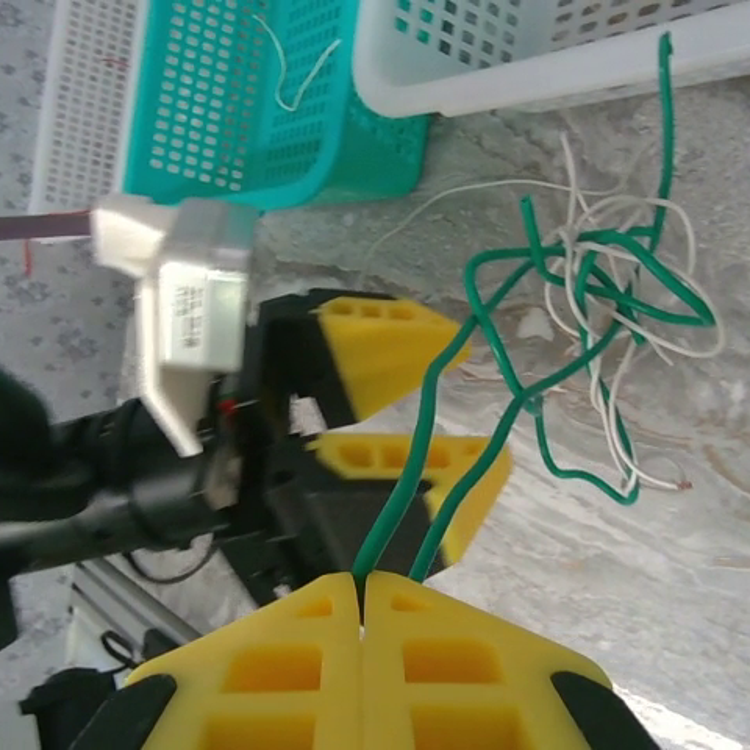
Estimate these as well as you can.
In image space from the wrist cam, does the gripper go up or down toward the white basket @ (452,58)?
Up
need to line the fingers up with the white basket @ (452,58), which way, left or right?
Right
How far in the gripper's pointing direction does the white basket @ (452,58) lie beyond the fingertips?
28.9 centimeters
